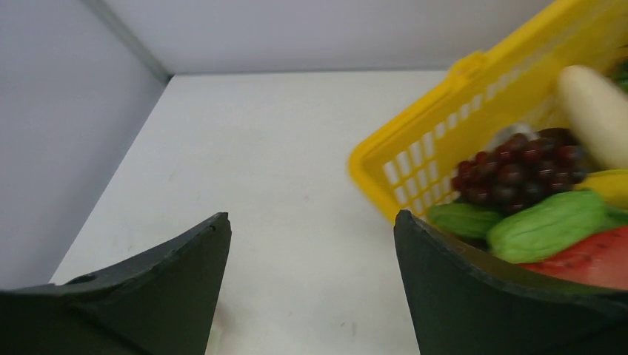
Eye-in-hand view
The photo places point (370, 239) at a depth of 18.4 inches.
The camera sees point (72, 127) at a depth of 27.3 inches.
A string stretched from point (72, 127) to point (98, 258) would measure 11.7 inches.
